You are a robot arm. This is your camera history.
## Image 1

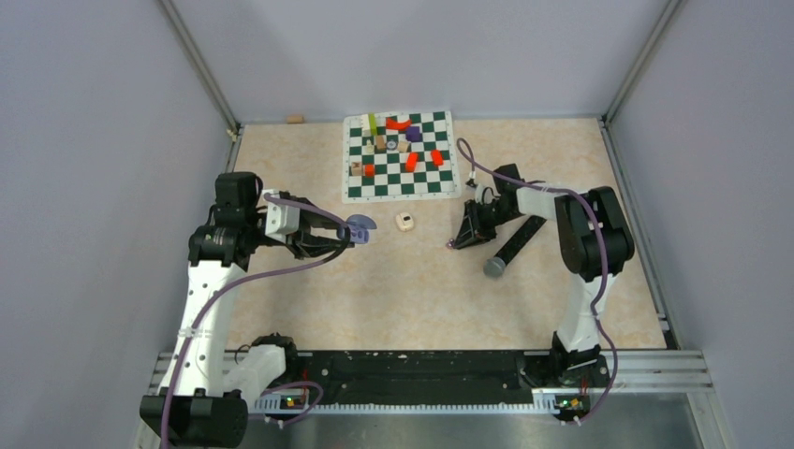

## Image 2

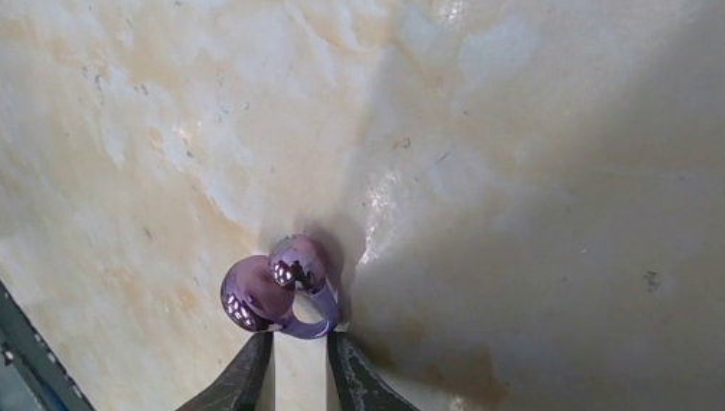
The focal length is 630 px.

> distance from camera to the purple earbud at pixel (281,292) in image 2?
5.5 in
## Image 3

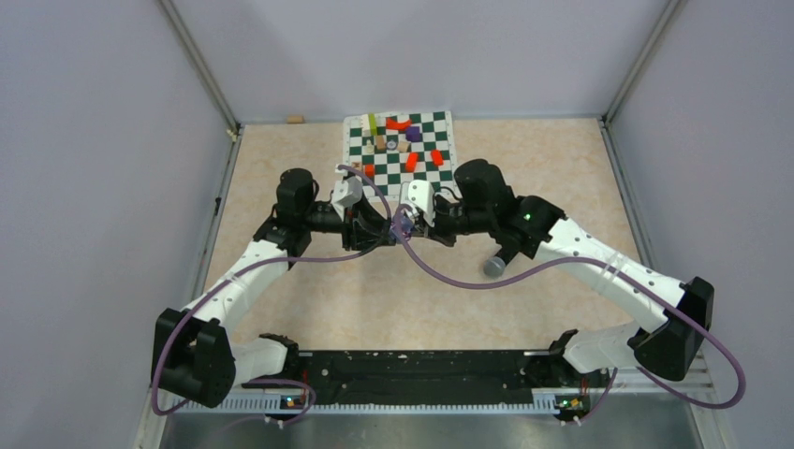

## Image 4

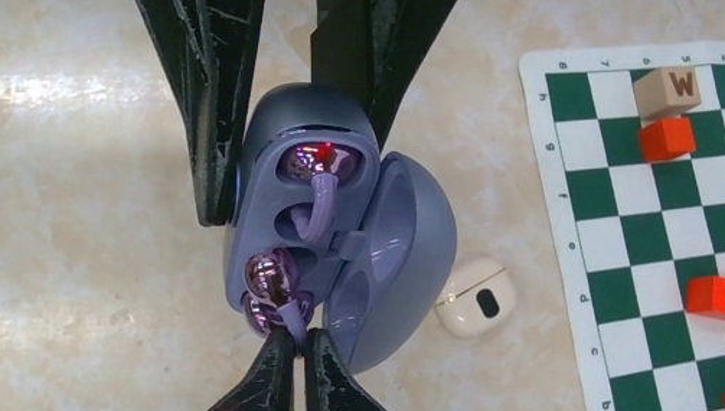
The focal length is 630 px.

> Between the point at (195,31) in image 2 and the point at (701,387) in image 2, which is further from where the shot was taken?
the point at (195,31) in image 2
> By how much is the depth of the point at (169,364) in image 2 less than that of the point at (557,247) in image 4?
8.1 in
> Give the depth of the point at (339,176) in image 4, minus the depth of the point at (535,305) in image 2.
0.9 in
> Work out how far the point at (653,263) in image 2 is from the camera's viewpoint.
3.4 in
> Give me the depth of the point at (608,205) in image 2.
3.5 in
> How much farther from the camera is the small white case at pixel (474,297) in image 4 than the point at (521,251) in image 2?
11.7 in
